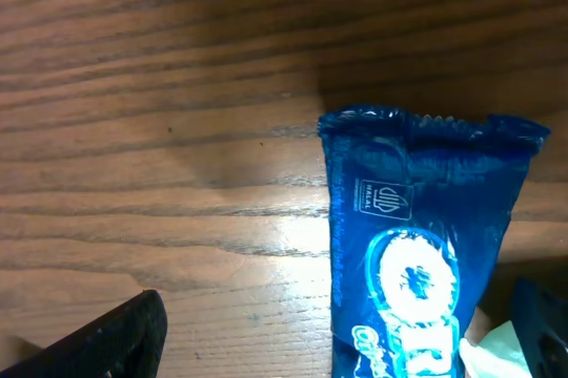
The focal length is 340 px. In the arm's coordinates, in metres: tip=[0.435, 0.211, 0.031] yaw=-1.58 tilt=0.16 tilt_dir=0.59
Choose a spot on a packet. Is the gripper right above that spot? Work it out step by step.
Packet: at (418, 261)
Where the gripper would land: (334, 276)
Error right in the picture ≈ 0.026 m
Error up in the picture ≈ 0.010 m
Picture right, in the arm's axes = (cos(yaw), sin(yaw)) = (cos(-1.58), sin(-1.58)) = (-0.009, -1.000)
Picture up, in the arm's axes = (-sin(yaw), cos(yaw)) = (1.000, -0.009)
Move = error right · picture right + error up · picture up = 0.026 · (-0.009, -1.000) + 0.010 · (1.000, -0.009) = (0.010, -0.026) m
Target = tip + move = (0.435, 0.211) + (0.010, -0.026) = (0.445, 0.185) m
Distance to move = √(0.010² + (-0.026)²) = 0.028 m
Lined up (within 0.02 m)? 0.028 ≥ 0.02, so no
